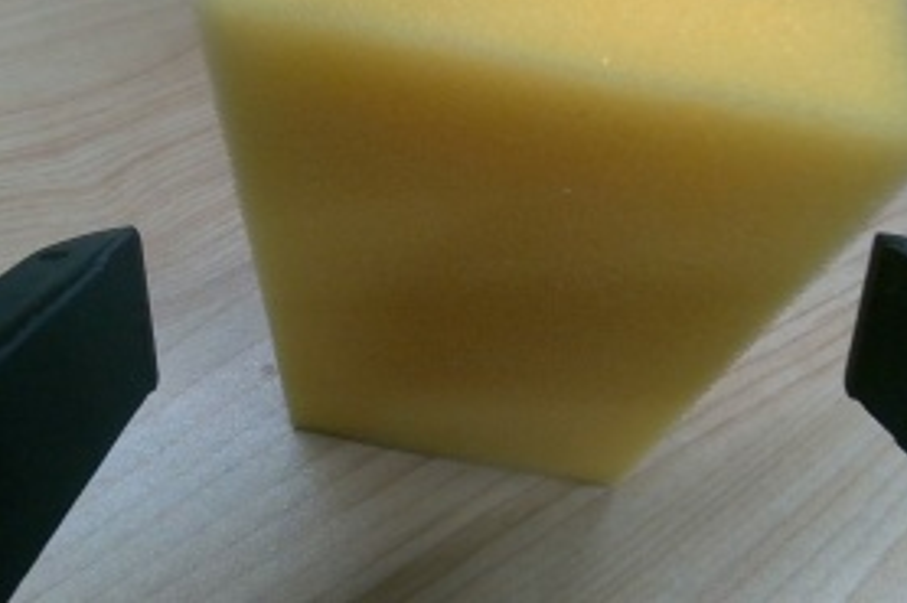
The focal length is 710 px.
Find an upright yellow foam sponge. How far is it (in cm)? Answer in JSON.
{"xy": [553, 148], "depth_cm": 7.2}
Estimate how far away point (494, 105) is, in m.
0.07
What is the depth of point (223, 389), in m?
0.15
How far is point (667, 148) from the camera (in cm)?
6.9
